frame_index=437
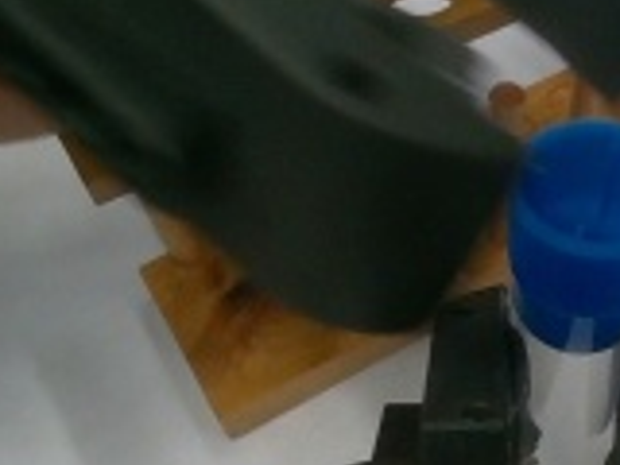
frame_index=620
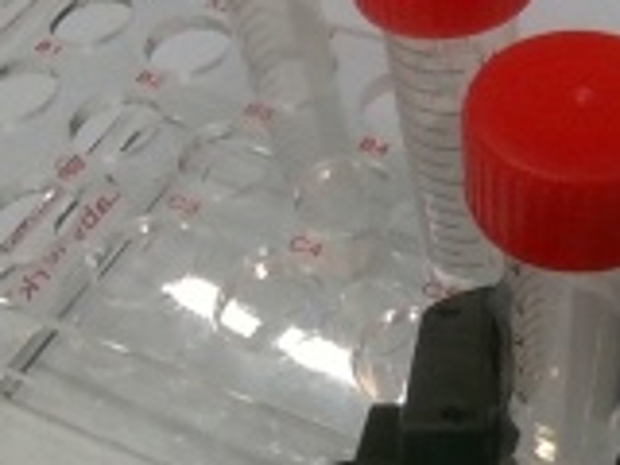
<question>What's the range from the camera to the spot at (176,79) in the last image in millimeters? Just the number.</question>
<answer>172</answer>
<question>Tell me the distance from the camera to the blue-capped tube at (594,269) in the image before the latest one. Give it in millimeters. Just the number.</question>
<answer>59</answer>
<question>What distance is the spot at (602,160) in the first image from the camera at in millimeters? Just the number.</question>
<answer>60</answer>
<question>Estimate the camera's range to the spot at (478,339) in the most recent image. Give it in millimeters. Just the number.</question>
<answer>86</answer>
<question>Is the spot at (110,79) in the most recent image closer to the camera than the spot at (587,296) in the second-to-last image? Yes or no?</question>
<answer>no</answer>
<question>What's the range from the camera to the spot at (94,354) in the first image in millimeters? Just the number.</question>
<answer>288</answer>
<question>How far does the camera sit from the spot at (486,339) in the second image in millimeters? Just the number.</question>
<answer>86</answer>
